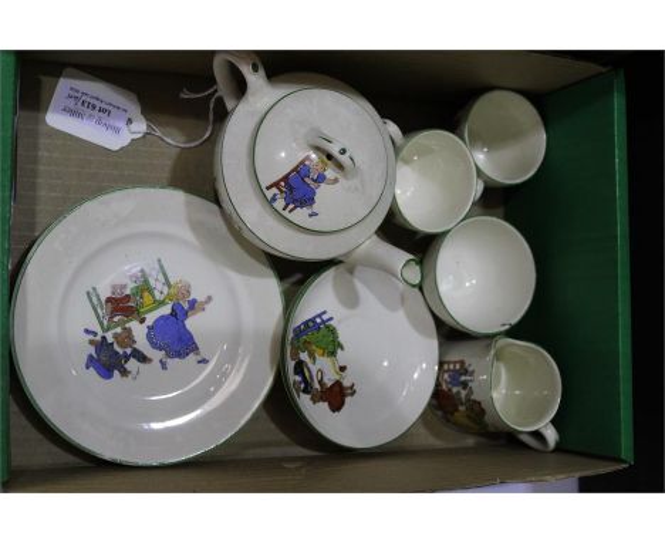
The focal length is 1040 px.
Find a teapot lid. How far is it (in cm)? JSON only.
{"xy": [320, 159], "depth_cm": 55.6}
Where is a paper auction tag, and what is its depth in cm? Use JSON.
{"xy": [95, 111], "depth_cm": 61.1}
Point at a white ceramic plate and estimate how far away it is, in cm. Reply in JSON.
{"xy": [145, 327], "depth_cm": 60.6}
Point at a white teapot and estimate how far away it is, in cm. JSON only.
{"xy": [304, 165], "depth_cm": 55.3}
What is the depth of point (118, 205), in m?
0.593
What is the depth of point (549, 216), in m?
0.671
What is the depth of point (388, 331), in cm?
64.7
